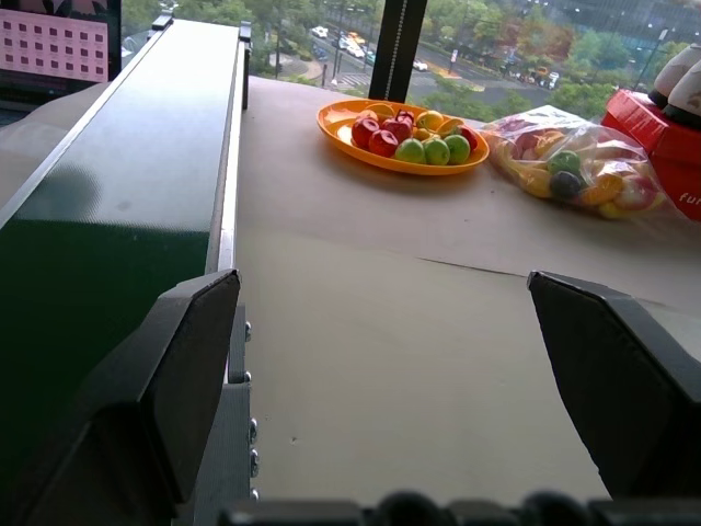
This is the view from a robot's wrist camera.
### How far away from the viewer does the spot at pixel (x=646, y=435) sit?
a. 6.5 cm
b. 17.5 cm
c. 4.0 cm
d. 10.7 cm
a

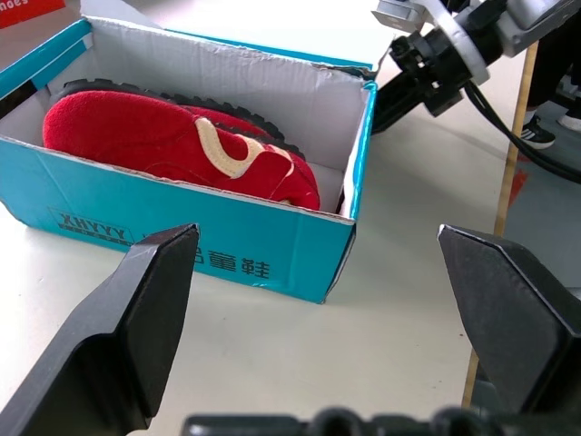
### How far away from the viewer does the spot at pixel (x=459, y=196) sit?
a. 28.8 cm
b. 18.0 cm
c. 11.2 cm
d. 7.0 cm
a

